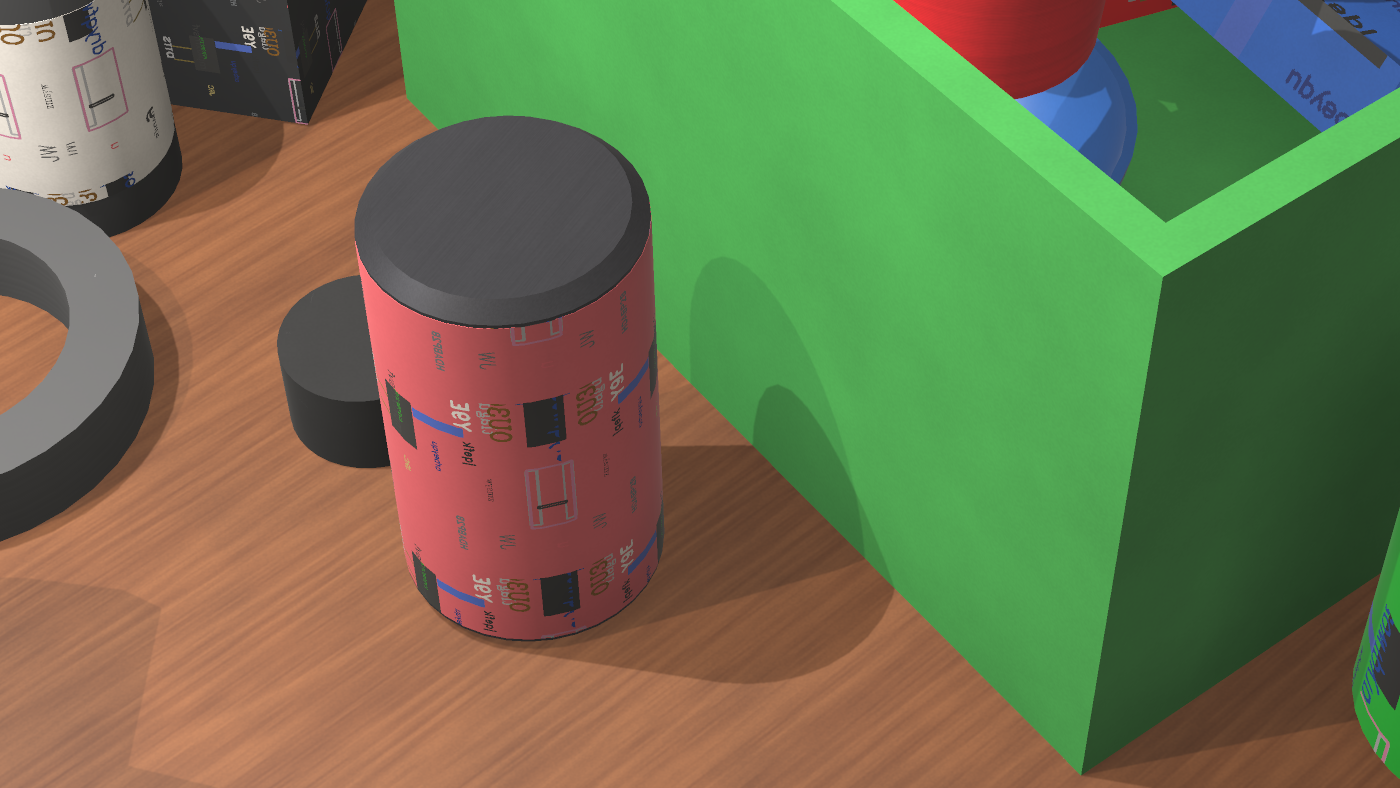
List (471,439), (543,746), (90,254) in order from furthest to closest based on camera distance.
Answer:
(90,254)
(543,746)
(471,439)

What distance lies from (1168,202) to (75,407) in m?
0.307

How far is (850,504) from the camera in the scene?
2.196 ft

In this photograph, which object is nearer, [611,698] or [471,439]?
[471,439]

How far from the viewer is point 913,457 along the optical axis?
0.628 meters

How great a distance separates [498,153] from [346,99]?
0.676ft

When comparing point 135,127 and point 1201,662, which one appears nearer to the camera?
point 1201,662

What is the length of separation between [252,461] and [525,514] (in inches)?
4.46

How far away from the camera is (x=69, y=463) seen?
683 mm

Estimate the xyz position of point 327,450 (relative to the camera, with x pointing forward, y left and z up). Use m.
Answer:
(0.698, 0.097, -0.015)

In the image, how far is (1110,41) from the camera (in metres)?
0.803

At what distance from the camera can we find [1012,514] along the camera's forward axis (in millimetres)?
600

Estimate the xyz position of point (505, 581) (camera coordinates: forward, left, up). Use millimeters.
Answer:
(639, 47, -45)

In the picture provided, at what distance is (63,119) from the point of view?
2.369ft

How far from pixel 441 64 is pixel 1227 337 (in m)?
0.297

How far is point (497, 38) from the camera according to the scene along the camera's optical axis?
2.354ft

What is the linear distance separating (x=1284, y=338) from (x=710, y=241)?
0.165m

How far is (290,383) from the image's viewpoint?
0.688 m

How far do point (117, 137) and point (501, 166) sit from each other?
181mm

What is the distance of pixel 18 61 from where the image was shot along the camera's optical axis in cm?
70.5

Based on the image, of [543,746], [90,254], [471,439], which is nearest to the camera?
[471,439]

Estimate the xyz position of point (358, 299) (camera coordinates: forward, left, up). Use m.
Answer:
(0.703, 0.090, 0.025)

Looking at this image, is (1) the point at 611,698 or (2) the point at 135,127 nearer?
(1) the point at 611,698
